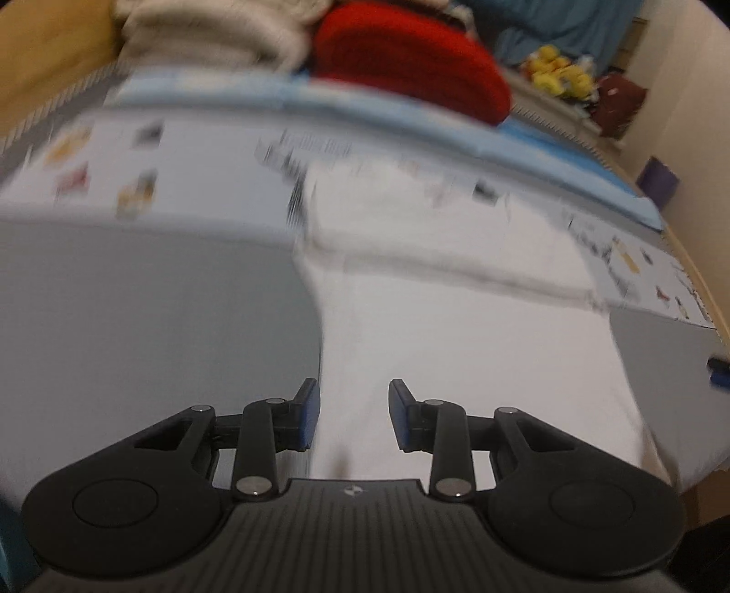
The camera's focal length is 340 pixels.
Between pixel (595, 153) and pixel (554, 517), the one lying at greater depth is pixel (595, 153).
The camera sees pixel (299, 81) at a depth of 27.2 inches.
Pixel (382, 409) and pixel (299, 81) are 29.9 inches apart.
